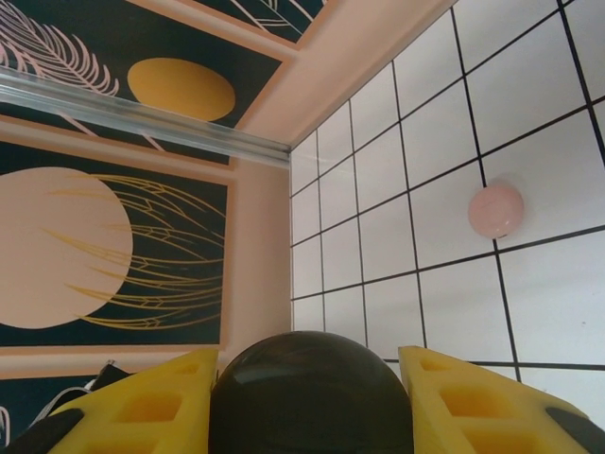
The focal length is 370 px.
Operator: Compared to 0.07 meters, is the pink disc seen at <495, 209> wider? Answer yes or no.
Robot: No
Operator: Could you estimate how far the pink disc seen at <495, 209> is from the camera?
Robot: 13 inches
